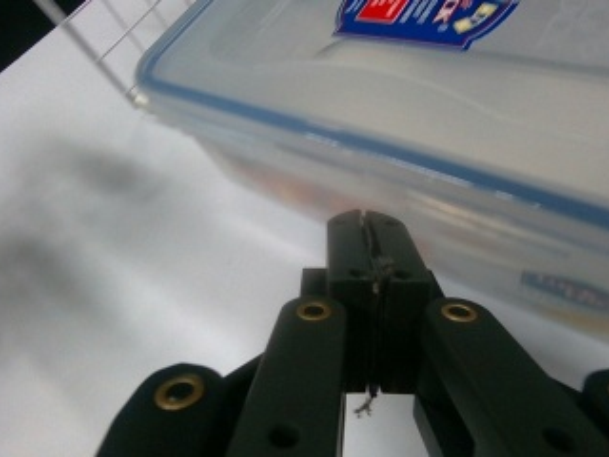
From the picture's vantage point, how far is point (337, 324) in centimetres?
7.0

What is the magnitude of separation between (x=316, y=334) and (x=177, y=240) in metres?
0.169

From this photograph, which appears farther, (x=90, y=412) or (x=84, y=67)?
(x=84, y=67)

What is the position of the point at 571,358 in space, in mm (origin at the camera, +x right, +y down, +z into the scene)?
(89, 44, 134)

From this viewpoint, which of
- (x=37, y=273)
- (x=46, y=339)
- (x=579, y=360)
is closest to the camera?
(x=579, y=360)

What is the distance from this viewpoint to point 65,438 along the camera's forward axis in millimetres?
182

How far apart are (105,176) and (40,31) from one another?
32.3 centimetres

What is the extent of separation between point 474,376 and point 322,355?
22 millimetres

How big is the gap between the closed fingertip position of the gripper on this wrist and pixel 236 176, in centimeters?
13.4

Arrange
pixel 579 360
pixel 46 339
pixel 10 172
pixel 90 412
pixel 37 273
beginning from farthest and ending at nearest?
1. pixel 10 172
2. pixel 37 273
3. pixel 46 339
4. pixel 90 412
5. pixel 579 360

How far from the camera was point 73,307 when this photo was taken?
0.220 meters

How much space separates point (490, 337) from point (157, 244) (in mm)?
193

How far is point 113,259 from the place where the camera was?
0.751 ft

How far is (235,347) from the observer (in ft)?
0.584

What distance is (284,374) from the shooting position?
0.059m

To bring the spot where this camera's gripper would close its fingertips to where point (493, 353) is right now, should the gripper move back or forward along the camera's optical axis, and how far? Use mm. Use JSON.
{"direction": "back", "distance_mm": 49}

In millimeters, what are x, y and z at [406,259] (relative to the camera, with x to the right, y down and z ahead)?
(20, 6, 82)

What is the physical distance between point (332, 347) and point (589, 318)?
0.110 m

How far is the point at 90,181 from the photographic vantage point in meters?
0.273

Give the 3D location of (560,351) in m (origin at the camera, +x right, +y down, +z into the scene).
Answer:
(0.087, 0.042, 0.136)

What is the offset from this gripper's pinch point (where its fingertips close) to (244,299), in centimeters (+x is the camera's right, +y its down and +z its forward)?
(-4.0, 2.6, 7.7)

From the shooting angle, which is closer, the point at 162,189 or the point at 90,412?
the point at 90,412

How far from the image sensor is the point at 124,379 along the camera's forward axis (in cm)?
18.7

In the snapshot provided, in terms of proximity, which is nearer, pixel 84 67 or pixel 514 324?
pixel 514 324

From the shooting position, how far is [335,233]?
9.5 cm

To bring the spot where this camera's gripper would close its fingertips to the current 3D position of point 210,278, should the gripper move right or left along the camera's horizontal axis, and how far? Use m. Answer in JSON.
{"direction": "left", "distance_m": 0.058}

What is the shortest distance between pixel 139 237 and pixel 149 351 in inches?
2.70
